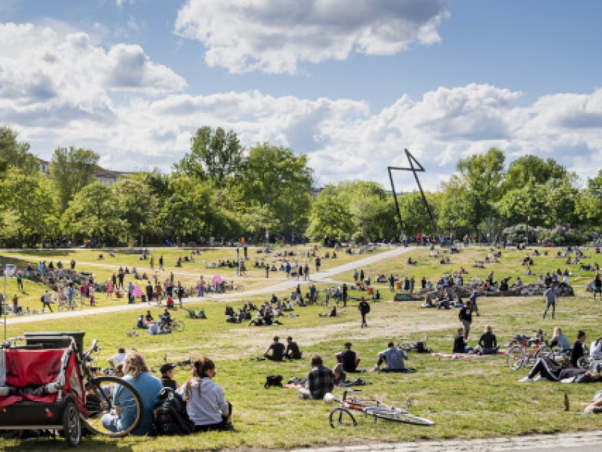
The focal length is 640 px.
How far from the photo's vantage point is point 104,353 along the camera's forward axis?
924 inches

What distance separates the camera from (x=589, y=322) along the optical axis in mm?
27968

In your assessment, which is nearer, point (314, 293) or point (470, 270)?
point (314, 293)

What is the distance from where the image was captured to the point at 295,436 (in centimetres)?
1016

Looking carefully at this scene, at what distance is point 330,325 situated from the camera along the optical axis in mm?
32189

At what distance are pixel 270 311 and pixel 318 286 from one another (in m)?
19.7

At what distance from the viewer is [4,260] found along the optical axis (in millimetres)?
63406

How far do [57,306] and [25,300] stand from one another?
14.5ft

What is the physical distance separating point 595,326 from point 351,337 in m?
10.0

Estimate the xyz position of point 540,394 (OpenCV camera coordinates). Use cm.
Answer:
(525, 369, 1410)

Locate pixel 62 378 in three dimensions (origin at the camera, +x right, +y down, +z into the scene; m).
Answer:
(-3.20, 2.04, 8.51)

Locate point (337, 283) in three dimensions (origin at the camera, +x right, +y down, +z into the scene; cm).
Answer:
(322, 511, 5619)

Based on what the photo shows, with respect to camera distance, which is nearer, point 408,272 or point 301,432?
point 301,432

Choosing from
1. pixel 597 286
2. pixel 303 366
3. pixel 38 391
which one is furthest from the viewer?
pixel 597 286

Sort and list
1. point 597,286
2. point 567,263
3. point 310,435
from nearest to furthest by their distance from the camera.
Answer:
point 310,435
point 597,286
point 567,263

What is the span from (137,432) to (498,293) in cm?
3660

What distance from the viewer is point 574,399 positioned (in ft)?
43.8

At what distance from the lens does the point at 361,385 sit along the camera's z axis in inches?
628

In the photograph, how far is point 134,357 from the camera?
9627 mm

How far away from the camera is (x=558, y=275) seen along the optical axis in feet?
161

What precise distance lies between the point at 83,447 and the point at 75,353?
1.31m

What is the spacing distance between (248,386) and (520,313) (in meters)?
21.9

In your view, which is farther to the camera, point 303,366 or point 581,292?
point 581,292
